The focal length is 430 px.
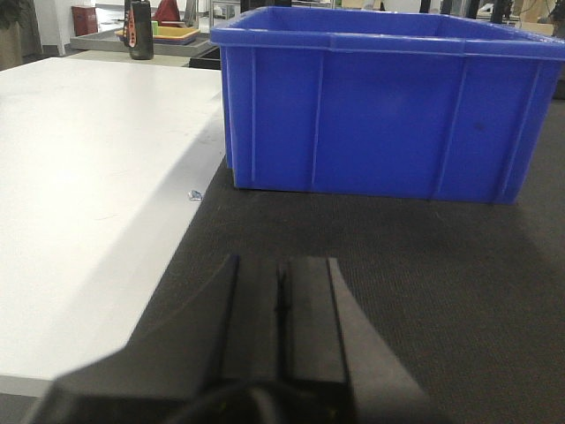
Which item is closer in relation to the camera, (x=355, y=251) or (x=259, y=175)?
(x=355, y=251)

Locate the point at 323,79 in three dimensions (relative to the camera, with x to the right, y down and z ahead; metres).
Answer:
(0.051, -0.113, 0.433)

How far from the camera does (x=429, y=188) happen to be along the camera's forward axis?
1.587ft

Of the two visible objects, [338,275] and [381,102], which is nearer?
[338,275]

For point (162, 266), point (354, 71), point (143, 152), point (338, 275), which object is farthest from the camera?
point (143, 152)

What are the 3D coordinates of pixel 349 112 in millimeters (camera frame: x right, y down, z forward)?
(79, -82, 448)

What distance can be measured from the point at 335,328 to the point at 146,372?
0.038 meters

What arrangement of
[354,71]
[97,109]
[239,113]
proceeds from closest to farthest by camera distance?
[354,71]
[239,113]
[97,109]

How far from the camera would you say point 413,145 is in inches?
18.12

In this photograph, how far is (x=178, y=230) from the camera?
42.7 cm

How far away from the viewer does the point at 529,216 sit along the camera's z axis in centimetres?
45.9

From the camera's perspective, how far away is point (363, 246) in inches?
15.63

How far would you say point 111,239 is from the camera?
41.1cm

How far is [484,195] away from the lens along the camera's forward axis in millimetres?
486

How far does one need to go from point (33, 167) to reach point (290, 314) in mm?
565

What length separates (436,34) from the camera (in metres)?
0.763

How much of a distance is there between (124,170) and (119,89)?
43.1 centimetres

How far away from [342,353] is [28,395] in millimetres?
266

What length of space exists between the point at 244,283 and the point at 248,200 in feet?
1.234

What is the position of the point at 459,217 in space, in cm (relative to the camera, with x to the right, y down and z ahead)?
(19.3, 2.6, 45.3)

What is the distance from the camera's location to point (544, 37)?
445 millimetres

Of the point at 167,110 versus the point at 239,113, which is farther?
the point at 167,110

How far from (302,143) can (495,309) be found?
24.0cm
